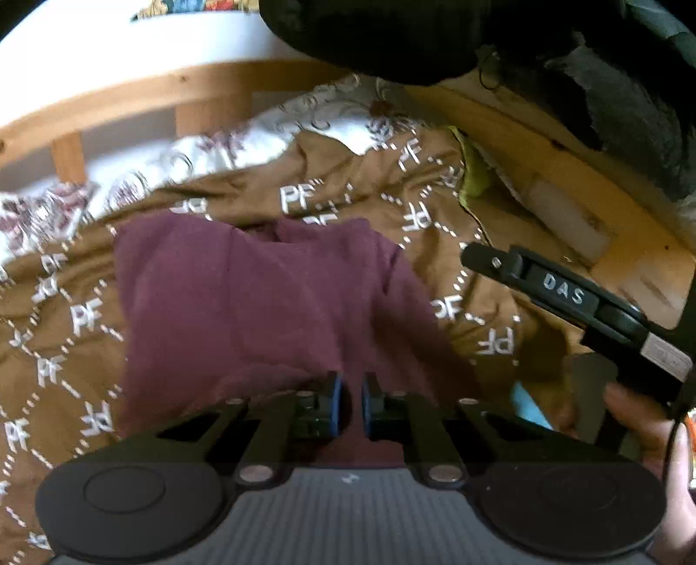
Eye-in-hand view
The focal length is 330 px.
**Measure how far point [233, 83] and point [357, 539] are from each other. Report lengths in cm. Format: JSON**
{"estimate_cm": 49.2}

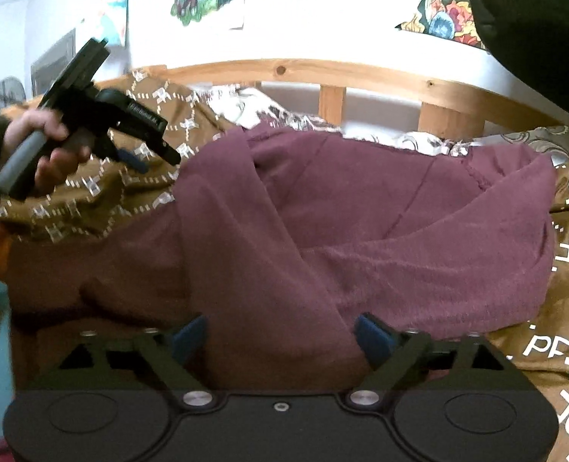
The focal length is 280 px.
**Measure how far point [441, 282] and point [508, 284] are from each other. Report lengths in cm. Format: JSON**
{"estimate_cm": 5.2}

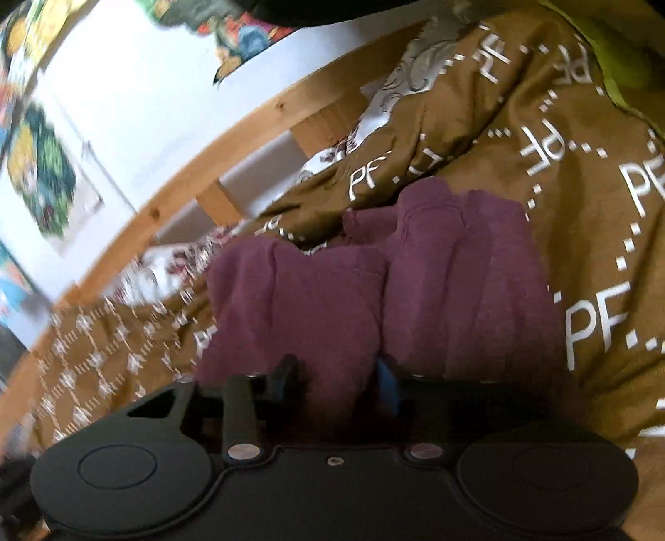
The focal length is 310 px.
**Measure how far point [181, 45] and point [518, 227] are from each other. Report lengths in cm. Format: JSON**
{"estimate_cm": 55.0}

